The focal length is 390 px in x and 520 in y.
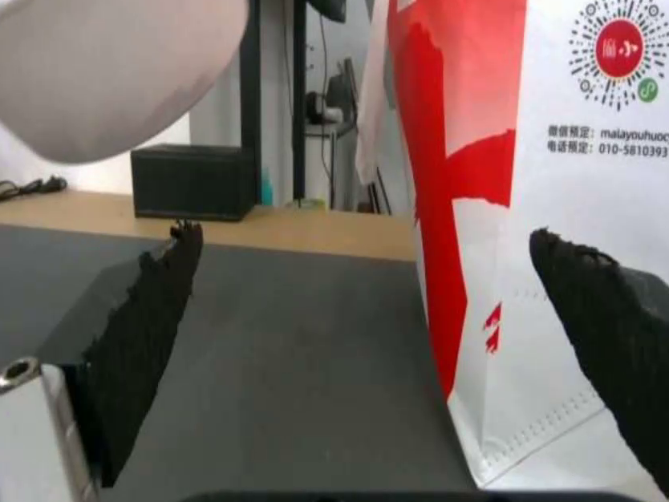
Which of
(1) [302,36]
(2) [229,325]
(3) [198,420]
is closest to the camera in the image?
(3) [198,420]

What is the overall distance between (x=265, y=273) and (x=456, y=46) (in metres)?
0.38

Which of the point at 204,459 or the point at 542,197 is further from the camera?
the point at 204,459

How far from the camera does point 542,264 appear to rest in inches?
4.65

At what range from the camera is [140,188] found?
2.361 feet

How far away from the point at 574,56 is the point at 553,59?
0.40 inches

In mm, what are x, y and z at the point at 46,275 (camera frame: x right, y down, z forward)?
(-374, 24, 502)

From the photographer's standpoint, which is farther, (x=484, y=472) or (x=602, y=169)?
(x=484, y=472)

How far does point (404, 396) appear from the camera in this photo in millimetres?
336

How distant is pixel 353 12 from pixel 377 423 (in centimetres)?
273.0

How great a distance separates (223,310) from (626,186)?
0.38 metres

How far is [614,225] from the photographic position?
0.21m

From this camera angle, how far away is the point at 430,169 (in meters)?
0.25

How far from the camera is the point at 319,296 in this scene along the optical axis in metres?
0.49

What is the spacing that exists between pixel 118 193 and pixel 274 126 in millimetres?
621

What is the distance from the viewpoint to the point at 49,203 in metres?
0.80

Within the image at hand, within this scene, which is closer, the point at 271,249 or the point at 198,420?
the point at 198,420

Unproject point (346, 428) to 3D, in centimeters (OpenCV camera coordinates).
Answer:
(0.9, 10.3, 30.4)

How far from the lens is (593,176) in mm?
208

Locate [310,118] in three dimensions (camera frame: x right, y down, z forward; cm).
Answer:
(-13.0, -53.3, 207.1)

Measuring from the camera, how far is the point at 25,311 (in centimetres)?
42.9

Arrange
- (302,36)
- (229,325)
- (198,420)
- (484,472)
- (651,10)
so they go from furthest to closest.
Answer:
1. (302,36)
2. (229,325)
3. (198,420)
4. (484,472)
5. (651,10)

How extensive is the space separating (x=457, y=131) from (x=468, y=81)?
0.02m
